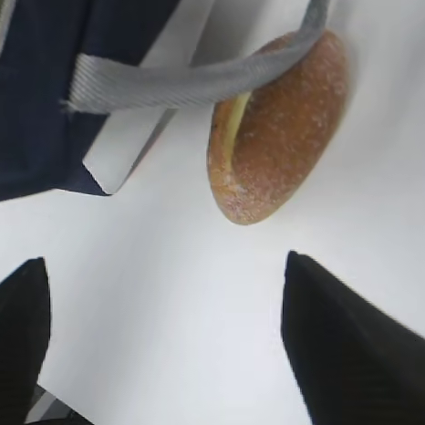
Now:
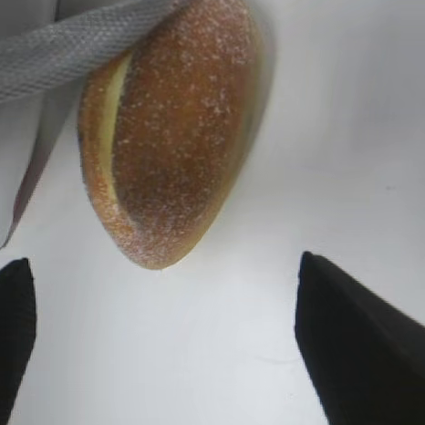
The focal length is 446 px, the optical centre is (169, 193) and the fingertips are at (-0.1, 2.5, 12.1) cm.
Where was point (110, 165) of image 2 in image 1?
[232, 148]
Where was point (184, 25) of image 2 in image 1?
[306, 61]
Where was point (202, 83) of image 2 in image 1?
[313, 104]
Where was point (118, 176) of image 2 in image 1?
[239, 156]
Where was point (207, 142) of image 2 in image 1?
[308, 144]
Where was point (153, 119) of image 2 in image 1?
[274, 123]
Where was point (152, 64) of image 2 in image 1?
[280, 85]
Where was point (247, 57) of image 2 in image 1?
[344, 89]
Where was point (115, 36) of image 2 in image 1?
[269, 70]
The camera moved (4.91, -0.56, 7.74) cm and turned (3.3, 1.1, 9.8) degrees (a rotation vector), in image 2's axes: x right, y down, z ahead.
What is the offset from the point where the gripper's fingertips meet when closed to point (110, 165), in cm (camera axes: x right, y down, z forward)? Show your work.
In image 1: (232, 148)
Lens distortion: small
Without the rotation = (232, 148) rotated by (-3.3, -1.1, -9.8) degrees = (217, 165)
Shift in x = 217 - 110 = 107 px
Pixels from centre = 217 - 169 = 48 px
Depth = (focal length * move right - pixels from centre * move ahead) / shift = (446 * 4.91 - 48 * 7.74) / 107 = (2189.86 - 371.52) / 107 = 1818.34 / 107 = 17.0 cm
Right of the camera = (x - centre x) * depth / focal length = (110 - 169) * 17.0 / 446 = -2.2 cm
Down from the camera = (y - centre y) * depth / focal length = (165 - 193) * 17.0 / 446 = -1.1 cm
Offset = (right, down, depth) - fingertips = (-2.2, -1.1, 17.0) - (-0.1, 2.5, 12.1) = (-2.1, -3.6, 4.9) cm
Would the fingertips close on that exact spot? no
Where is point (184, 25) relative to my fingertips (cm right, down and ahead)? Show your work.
In image 1: (306, 61)
Lens distortion: small
Without the rotation = (306, 61) rotated by (-3.3, -1.1, -9.8) degrees = (273, 69)
Shift in x = 273 - 184 = 89 px
Pixels from centre = 273 - 169 = 104 px
Depth = (focal length * move right - pixels from centre * move ahead) / shift = (446 * 4.91 - 104 * 7.74) / 89 = (2189.86 - 804.96) / 89 = 1384.9 / 89 = 15.6 cm
Right of the camera = (x - centre x) * depth / focal length = (184 - 169) * 15.6 / 446 = 0.5 cm
Down from the camera = (y - centre y) * depth / focal length = (25 - 193) * 15.6 / 446 = -5.9 cm
Offset = (right, down, depth) - fingertips = (0.5, -5.9, 15.6) - (-0.1, 2.5, 12.1) = (0.6, -8.4, 3.5) cm
Would the fingertips close on that exact spot? no
